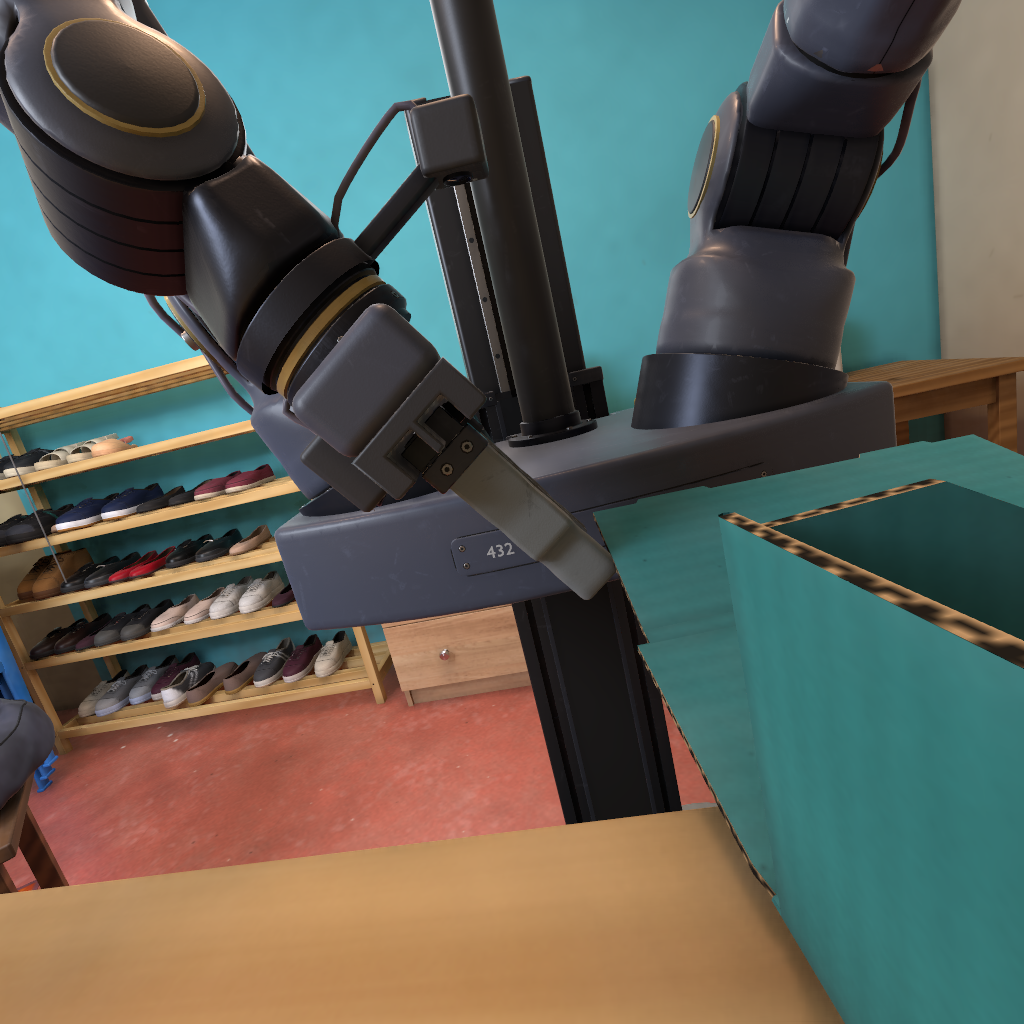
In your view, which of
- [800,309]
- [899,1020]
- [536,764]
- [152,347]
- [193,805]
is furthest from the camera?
[152,347]

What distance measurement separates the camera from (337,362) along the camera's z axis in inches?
6.79

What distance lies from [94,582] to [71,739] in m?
0.794

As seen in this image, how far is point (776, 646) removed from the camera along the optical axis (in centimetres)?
7.5

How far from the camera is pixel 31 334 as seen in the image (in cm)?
208.6

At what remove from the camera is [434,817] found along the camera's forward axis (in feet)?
4.401

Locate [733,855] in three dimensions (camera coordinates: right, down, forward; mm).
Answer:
(51, 79, 126)

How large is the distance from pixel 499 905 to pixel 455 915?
0.42 inches

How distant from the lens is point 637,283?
1.867 metres

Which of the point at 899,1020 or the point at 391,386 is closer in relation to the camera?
the point at 899,1020

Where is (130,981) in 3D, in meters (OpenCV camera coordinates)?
(-0.091, 0.112, 0.130)

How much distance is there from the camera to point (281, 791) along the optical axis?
1.576m

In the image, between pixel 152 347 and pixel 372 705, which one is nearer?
pixel 372 705

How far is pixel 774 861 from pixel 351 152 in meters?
2.238

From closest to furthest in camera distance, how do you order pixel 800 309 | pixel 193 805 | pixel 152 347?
pixel 800 309 → pixel 193 805 → pixel 152 347

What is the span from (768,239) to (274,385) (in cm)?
36.6

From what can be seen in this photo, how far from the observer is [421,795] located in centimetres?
142.7

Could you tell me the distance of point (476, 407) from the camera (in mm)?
180

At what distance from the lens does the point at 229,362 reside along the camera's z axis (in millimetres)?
380

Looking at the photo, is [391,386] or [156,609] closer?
[391,386]

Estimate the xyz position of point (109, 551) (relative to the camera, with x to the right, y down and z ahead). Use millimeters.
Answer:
(-1697, 167, 2292)

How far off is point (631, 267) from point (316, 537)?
1.798m

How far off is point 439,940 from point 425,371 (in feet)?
0.501
